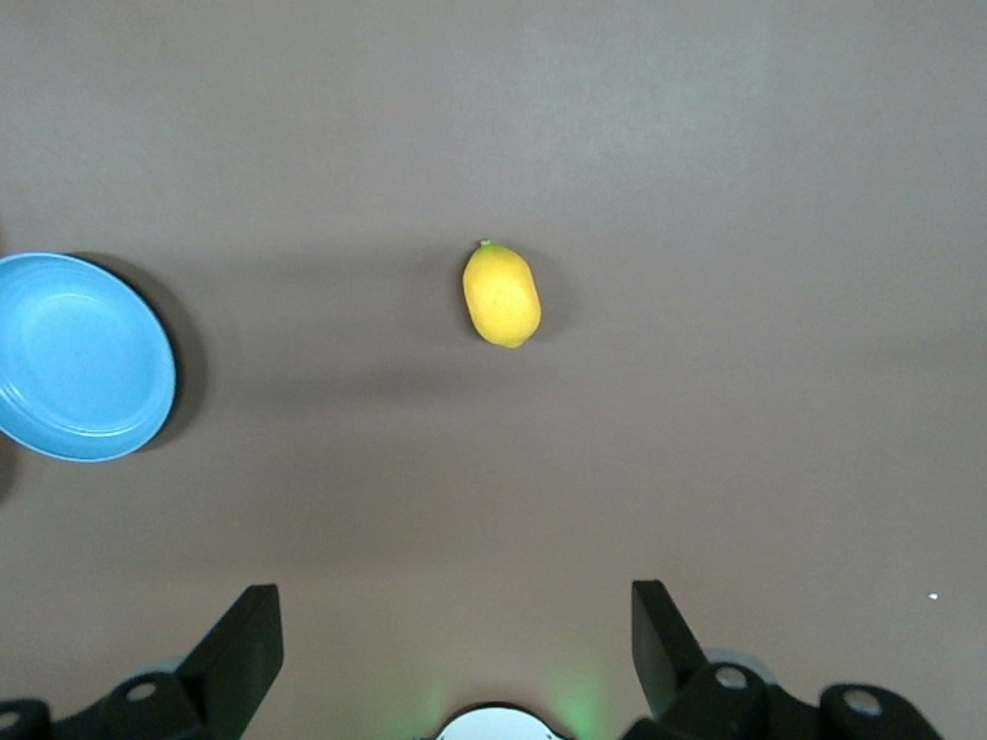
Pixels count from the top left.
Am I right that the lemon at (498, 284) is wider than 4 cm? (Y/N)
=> Y
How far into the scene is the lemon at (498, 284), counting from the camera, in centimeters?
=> 47.7 cm
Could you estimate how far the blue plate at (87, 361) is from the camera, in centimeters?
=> 55.7 cm
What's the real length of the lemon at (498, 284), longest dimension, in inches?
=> 3.6 in
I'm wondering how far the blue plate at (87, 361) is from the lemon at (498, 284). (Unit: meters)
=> 0.400 m
